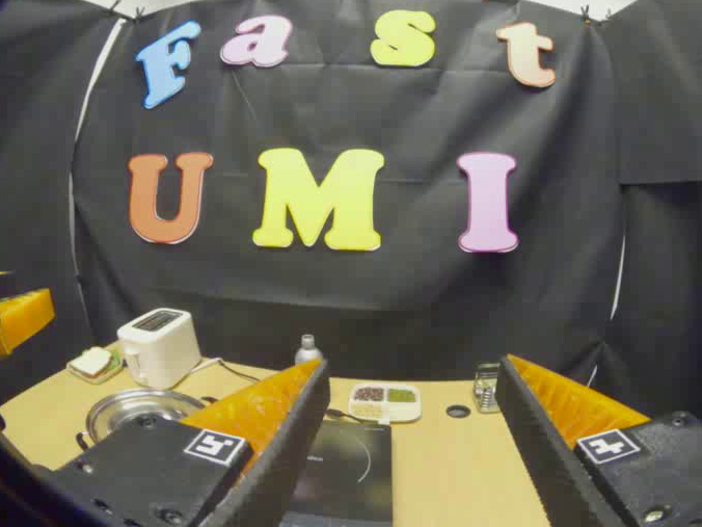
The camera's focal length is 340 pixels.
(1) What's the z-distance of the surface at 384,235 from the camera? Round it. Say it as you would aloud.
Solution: thirty-five inches
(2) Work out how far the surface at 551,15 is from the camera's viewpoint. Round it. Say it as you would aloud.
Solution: twenty-eight inches
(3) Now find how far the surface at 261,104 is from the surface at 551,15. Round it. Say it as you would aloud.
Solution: forty-three inches
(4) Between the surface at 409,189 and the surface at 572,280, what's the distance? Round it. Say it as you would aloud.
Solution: twenty-two inches
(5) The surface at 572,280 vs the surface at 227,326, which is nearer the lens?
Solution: the surface at 572,280
